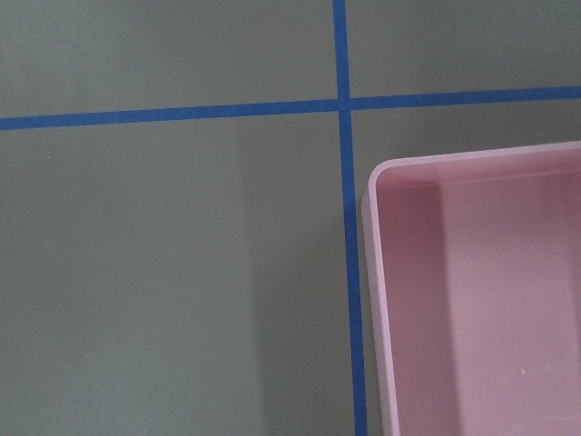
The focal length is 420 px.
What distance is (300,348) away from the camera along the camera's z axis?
0.343 m

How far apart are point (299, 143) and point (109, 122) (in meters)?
0.158

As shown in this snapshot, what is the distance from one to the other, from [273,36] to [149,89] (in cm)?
11.1

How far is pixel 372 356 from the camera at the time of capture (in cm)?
34.2

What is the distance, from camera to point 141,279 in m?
0.347

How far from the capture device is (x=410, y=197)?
0.340m

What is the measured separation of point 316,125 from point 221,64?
0.093 metres

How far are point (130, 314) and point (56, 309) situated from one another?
0.202ft

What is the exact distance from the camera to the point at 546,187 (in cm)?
33.8

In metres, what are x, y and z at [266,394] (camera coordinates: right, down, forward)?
(-0.020, 0.142, 0.344)

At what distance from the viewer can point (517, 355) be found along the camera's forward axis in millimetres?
336

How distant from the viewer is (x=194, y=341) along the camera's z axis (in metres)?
0.345

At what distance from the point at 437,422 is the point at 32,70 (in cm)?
44.0

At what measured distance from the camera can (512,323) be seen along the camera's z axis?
0.336 m

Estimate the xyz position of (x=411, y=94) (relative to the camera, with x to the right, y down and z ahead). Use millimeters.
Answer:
(98, -103, 343)

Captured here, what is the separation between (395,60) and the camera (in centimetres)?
34.4

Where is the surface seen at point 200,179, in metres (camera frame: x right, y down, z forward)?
(-0.074, -0.034, 0.347)

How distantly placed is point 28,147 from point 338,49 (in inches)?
10.57
